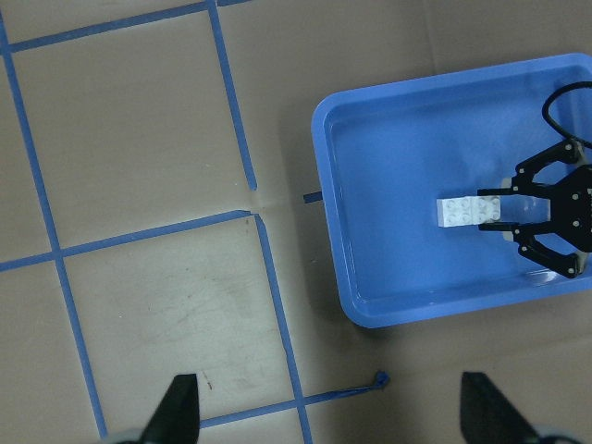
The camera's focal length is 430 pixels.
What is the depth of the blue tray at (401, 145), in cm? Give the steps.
True size ≈ 26.3 cm
Edges: (448, 74), (486, 307)
Size in pixels = √((486 − 448)² + (307 − 74)²) = 236 px
Depth = focal length × true size / size in pixels = 430 × 26.3 / 236 = 47.9 cm
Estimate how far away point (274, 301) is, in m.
0.511
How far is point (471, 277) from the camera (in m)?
0.513
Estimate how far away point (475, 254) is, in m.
0.512
